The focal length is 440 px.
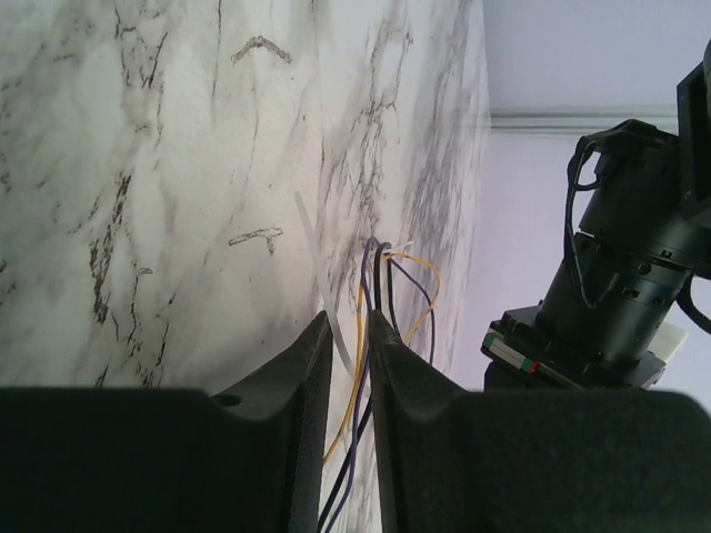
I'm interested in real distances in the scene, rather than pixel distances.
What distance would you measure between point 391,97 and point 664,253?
0.160m

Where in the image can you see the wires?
(357,379)

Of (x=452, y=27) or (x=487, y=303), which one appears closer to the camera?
(x=452, y=27)

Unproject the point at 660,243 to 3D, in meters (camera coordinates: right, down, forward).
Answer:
(0.144, -0.012, 0.206)

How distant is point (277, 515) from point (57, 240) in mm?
61

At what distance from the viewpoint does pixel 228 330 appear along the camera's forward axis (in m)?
0.127

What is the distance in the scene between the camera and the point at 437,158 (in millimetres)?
372

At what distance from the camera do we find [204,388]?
0.120 metres

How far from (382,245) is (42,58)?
0.189 metres

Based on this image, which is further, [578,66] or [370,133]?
[578,66]

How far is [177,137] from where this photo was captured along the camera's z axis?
101mm

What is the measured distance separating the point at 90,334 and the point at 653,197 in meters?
0.231

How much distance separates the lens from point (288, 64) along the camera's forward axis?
0.140 m

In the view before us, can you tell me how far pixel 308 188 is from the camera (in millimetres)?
163

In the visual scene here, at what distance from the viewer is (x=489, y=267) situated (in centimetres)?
72.8

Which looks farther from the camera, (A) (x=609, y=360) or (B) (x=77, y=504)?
(A) (x=609, y=360)

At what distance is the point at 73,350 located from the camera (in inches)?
3.27

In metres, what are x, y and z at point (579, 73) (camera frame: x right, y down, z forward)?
(0.340, -0.299, 0.662)
